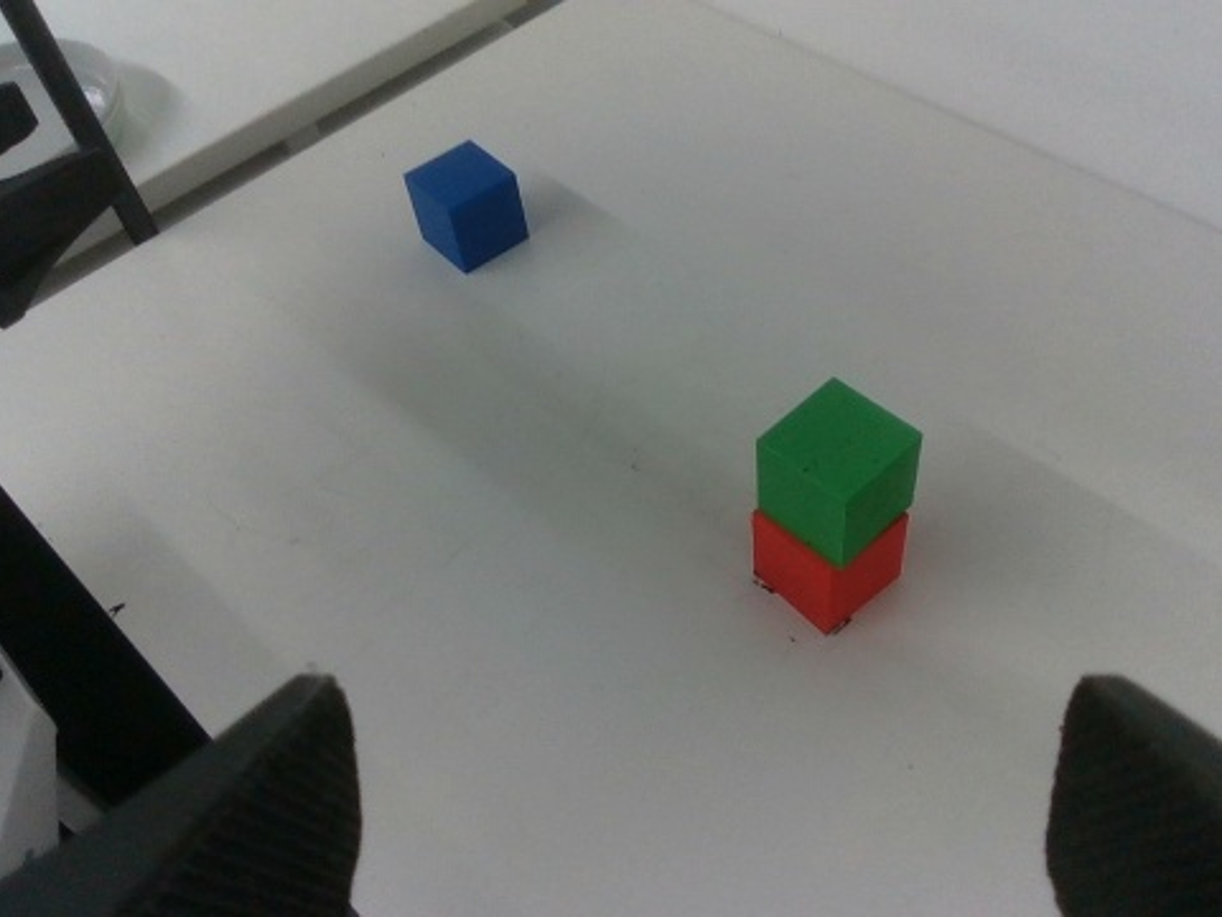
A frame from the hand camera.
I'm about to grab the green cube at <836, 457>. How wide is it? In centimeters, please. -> 6.5
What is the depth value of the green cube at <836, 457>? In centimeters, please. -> 46.3
